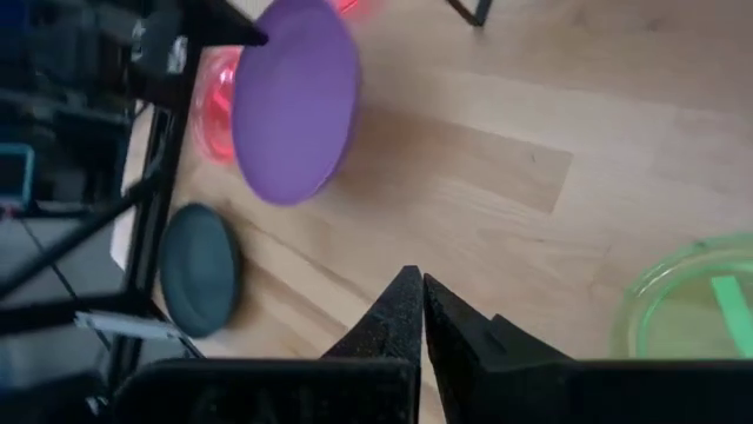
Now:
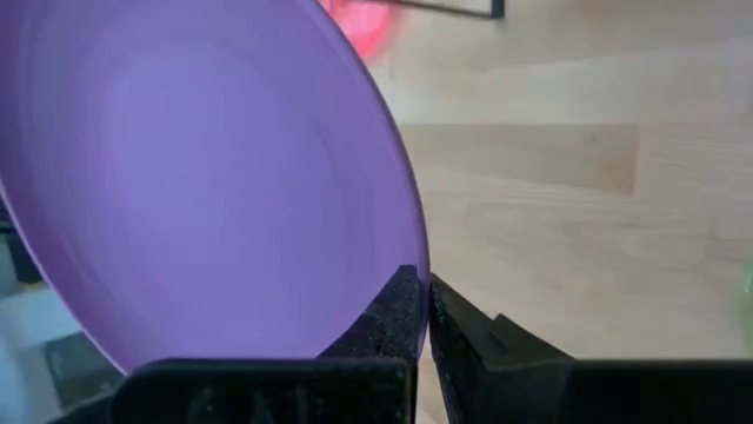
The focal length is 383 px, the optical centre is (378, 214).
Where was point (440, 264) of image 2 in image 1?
[349, 246]
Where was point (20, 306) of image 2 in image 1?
out of view
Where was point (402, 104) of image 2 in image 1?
hidden
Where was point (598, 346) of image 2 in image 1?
hidden
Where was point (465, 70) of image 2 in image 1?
[433, 62]
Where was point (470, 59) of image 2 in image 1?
[441, 53]
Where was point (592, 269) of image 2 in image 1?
[499, 275]
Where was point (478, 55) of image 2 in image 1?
[450, 53]
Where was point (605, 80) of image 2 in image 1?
[557, 108]
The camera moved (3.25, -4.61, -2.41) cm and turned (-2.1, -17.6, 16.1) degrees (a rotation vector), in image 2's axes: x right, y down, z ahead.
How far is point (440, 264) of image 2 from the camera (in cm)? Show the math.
Match in image 1: (349, 246)
Lens distortion: small
Without the rotation = (349, 246) rotated by (2.1, 17.6, -16.1) degrees = (475, 223)
Parallax in y = 223 - 264 = -41 px
Pixels from centre = 223 - 214 = 9 px
Depth = (focal length × move down - pixels from centre × move ahead) / parallax = (383 × (-4.61) - 9 × (-2.41)) / (-41) = (-1765.63 - (-21.69)) / (-41) = -1743.94 / (-41) = 42.5 cm
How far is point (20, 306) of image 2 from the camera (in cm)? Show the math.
Match in image 1: out of view, so can't triangulate
Depth ≈ 303.1 cm
